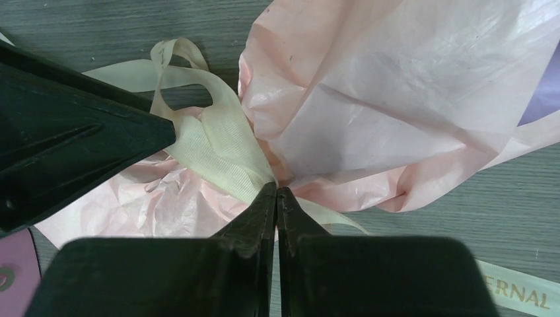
Q: hey which is further back, the spot at pixel column 513, row 142 or the spot at pixel column 61, row 119
(A) the spot at pixel column 61, row 119 (B) the spot at pixel column 513, row 142
A: (B) the spot at pixel column 513, row 142
Q: please estimate depth for the spot at pixel column 281, row 157
(A) 54 mm (B) 35 mm (C) 132 mm (D) 85 mm
A: (C) 132 mm
Q: checking depth order, the spot at pixel column 479, row 47 or the spot at pixel column 417, row 173 nearer the camera?
(A) the spot at pixel column 417, row 173 (B) the spot at pixel column 479, row 47
A: (B) the spot at pixel column 479, row 47
Q: Compare the depth of the spot at pixel column 183, row 191 and the spot at pixel column 2, row 124. Which is farther?
(A) the spot at pixel column 183, row 191 (B) the spot at pixel column 2, row 124
A: (A) the spot at pixel column 183, row 191
